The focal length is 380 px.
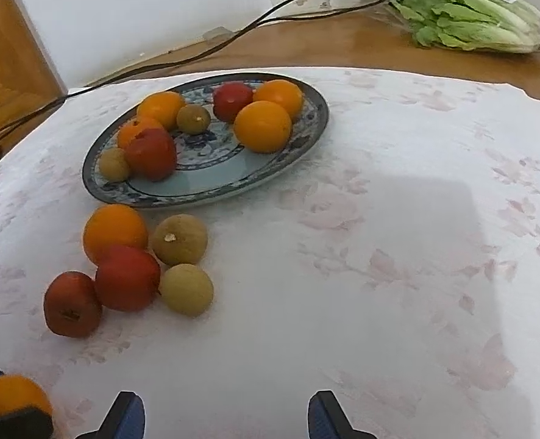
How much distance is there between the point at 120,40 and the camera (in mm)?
473

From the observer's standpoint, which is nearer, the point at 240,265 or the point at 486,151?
the point at 240,265

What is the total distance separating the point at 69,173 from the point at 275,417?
0.261 metres

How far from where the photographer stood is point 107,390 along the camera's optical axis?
142mm

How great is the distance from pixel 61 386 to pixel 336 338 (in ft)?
0.427

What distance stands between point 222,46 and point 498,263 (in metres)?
0.421

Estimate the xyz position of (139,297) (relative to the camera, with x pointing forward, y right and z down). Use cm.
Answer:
(15.8, -5.8, 3.4)

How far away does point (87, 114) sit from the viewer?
0.377m

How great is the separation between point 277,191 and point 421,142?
0.107m

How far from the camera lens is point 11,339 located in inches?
6.67

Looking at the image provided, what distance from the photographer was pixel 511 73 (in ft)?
1.110

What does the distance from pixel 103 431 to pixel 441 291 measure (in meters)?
0.146

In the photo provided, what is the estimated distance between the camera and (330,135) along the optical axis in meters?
0.256

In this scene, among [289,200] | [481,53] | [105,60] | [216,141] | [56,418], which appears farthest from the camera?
[105,60]

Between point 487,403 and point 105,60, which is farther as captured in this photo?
point 105,60

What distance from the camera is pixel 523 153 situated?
219 mm

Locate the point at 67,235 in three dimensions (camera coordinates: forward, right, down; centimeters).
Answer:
(22.4, -13.3, 0.6)

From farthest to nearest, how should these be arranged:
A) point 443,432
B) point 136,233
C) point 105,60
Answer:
point 105,60
point 136,233
point 443,432

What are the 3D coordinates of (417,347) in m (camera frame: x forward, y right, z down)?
(0.139, 0.062, 0.049)

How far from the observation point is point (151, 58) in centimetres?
50.1

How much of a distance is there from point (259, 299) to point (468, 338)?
0.312ft

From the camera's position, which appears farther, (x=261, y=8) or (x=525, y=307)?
(x=261, y=8)

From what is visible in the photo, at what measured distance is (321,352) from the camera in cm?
14.5
